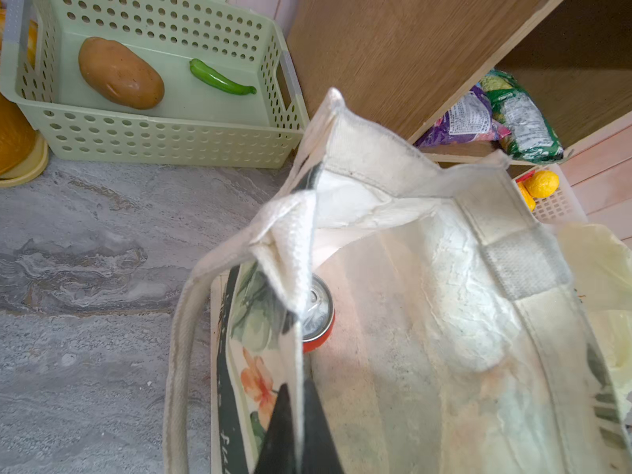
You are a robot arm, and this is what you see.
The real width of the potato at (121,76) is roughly 6.0 centimeters.
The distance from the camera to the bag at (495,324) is 20.7 centimeters.
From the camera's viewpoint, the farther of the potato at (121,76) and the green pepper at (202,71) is the green pepper.
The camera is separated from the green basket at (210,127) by 28.9 centimeters.
